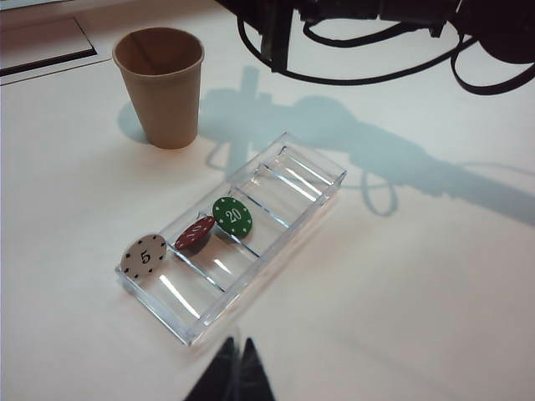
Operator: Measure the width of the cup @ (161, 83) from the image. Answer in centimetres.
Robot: My estimate is 6.8 cm.
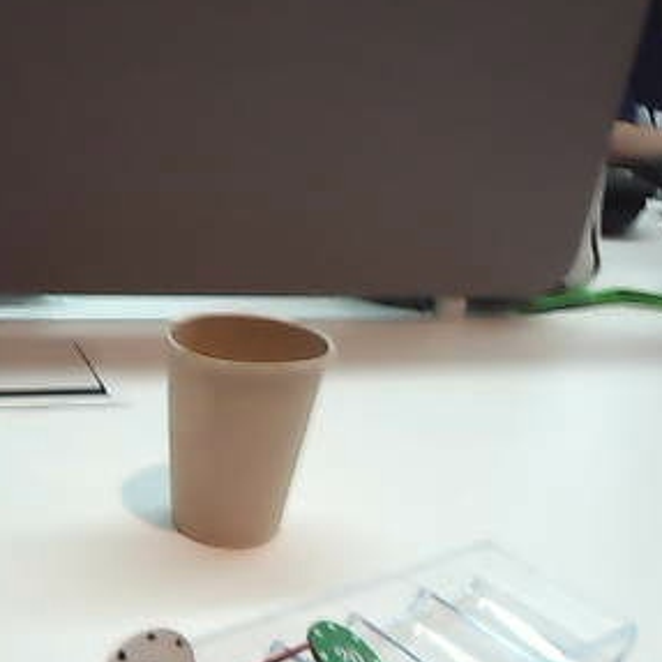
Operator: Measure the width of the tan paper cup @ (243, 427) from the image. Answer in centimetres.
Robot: My estimate is 6.0 cm.
